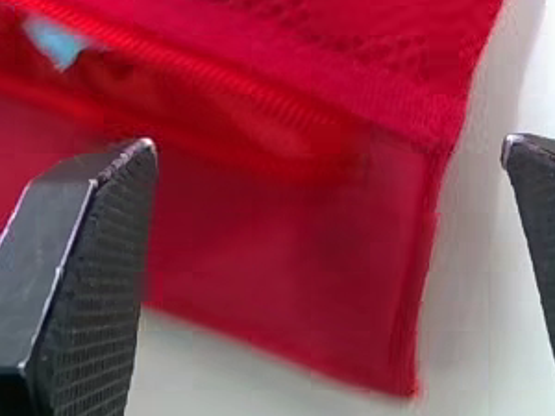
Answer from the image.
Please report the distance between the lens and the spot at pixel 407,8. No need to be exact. 0.14 meters.
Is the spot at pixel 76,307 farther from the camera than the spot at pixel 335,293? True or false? False.
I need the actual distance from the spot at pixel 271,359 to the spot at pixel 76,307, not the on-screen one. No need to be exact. 0.06 meters.
